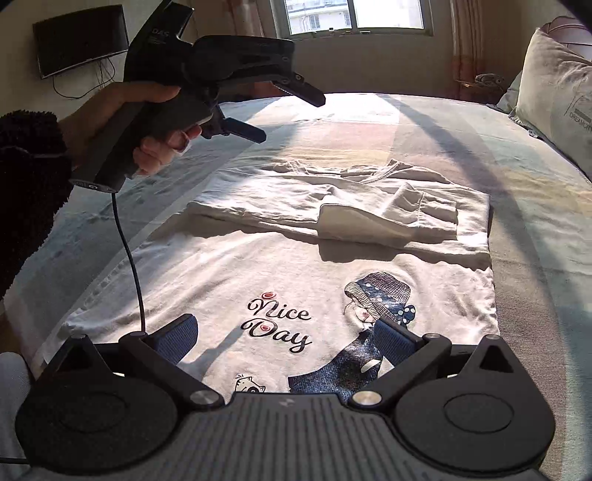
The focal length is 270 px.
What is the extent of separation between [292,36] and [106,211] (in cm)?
254.2

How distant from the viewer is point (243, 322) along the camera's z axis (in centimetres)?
25.5

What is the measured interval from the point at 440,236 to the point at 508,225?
0.13m

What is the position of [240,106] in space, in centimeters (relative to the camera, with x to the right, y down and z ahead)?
(-26.3, -83.4, 139.3)

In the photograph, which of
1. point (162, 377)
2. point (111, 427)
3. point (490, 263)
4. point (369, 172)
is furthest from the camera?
point (369, 172)

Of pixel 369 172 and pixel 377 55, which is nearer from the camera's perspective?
pixel 369 172

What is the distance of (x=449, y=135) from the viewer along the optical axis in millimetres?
574

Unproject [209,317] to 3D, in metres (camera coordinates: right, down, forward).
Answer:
(-0.078, 0.065, 0.267)

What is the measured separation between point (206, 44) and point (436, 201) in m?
0.35

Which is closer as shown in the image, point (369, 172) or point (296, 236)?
point (296, 236)

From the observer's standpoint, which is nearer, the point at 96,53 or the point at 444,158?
the point at 444,158

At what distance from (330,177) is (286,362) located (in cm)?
32.4

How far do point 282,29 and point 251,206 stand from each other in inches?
104.76

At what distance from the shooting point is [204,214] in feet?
1.39

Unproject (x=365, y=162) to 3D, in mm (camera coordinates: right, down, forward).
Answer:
(151, -175, 494)

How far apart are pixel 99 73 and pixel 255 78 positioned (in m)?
2.02

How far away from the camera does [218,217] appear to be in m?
0.41

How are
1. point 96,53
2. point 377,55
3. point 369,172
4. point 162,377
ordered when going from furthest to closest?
point 377,55
point 96,53
point 369,172
point 162,377

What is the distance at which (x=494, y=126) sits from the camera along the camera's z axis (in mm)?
673

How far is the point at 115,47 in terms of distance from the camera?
4.017 ft

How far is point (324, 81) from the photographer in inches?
85.71

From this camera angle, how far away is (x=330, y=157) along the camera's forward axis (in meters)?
0.54

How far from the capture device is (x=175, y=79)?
0.551 feet
